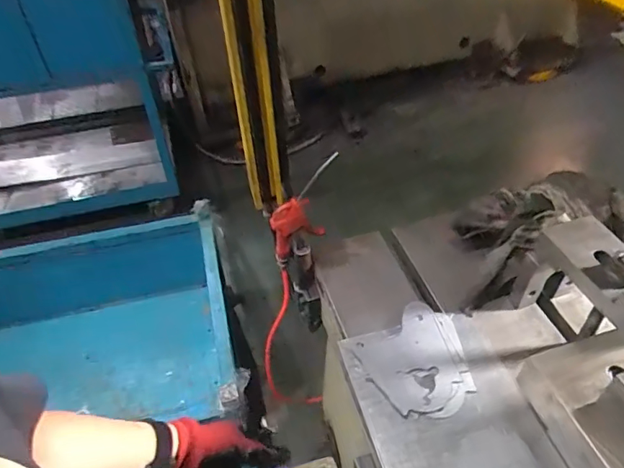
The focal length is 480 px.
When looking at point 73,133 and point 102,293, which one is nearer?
point 102,293

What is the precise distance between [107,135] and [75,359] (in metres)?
1.30

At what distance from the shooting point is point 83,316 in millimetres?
1699

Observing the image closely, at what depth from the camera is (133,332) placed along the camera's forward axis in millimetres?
1713

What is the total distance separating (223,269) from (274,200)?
106.1 centimetres

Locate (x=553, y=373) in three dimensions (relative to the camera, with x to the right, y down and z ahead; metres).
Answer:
(0.244, 0.141, 0.486)

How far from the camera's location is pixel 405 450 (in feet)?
1.88

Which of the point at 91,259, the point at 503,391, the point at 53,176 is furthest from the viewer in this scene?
the point at 53,176

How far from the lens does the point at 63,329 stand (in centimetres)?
166.3

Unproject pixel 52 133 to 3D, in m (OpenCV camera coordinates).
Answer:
(-1.340, -0.520, 2.489)

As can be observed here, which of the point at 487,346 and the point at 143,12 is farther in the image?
the point at 143,12

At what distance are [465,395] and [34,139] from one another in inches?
99.55

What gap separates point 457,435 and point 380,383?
0.11 m

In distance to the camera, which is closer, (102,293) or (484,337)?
(484,337)

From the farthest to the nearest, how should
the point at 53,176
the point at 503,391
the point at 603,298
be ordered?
the point at 53,176 > the point at 503,391 > the point at 603,298

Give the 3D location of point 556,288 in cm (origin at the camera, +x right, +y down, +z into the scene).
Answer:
(35.7, 8.0, 70.4)

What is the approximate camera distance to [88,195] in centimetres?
223.6

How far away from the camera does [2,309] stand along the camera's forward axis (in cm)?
162.1

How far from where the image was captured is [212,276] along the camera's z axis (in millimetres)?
1413

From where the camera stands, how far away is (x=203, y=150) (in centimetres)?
273.2

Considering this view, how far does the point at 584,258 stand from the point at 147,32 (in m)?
2.52

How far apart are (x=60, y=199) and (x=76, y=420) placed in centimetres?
202.5

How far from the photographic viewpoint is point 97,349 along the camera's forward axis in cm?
168.0
